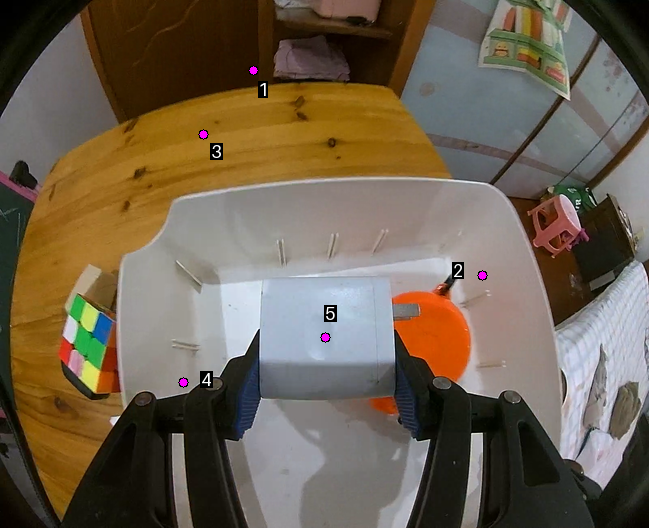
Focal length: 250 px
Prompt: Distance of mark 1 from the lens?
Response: 0.891m.

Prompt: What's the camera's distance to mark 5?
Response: 0.091m.

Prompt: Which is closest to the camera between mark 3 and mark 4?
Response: Mark 4.

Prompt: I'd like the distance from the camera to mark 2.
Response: 0.174m.

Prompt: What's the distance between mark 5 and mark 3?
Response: 0.289m.

